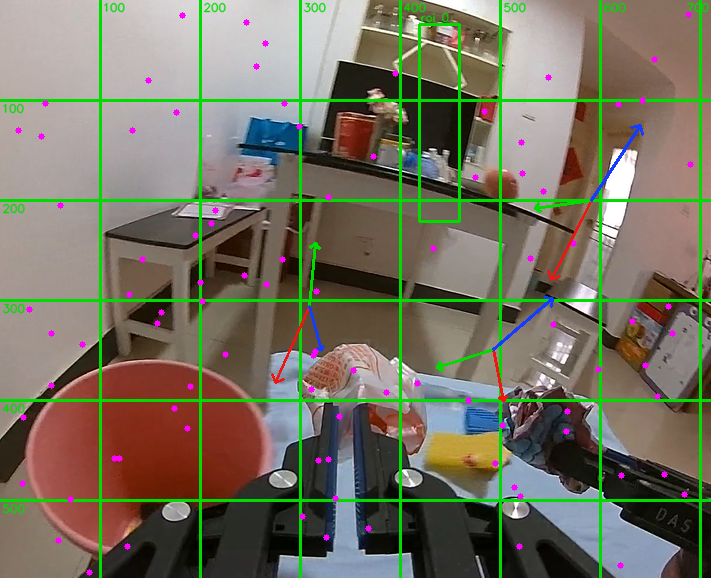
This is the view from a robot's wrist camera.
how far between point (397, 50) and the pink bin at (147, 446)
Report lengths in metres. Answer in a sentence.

It comes to 2.24 m.

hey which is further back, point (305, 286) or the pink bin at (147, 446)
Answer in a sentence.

The farther one is point (305, 286).

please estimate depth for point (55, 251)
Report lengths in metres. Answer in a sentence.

The depth is 0.65 m.

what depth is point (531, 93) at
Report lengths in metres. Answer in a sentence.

Point (531, 93) sits about 1.68 m away.

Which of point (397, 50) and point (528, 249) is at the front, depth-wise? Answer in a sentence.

Point (397, 50) is the nearer one.

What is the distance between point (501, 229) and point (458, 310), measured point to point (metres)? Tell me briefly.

Roughly 1.42 m.

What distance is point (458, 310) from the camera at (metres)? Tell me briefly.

Estimated at 2.18 m.

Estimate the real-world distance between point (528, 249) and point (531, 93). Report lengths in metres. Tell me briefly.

Close to 1.03 m.

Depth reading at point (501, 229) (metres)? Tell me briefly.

Somewhere near 0.82 m.

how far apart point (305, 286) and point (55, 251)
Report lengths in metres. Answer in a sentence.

I'd say 1.41 m.

